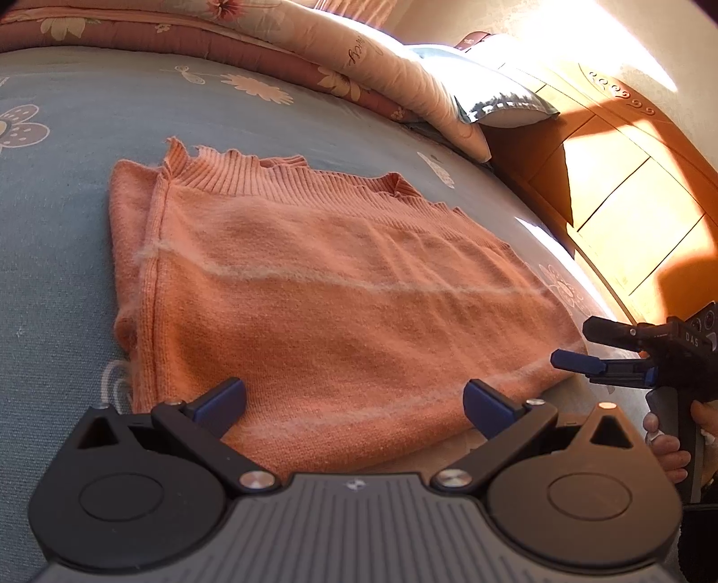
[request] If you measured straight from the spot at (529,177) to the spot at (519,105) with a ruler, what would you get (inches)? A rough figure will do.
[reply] That's roughly 10 in.
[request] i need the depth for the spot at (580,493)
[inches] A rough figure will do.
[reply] About 2 in.
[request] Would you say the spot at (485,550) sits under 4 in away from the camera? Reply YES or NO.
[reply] YES
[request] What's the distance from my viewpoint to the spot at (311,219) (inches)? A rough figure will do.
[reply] Somewhere near 10 in.
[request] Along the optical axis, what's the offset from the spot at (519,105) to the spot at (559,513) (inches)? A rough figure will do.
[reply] -31 in, approximately.
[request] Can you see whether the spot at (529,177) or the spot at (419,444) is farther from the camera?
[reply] The spot at (529,177) is the farther one.
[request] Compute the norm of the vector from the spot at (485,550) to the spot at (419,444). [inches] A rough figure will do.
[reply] Around 5 in.
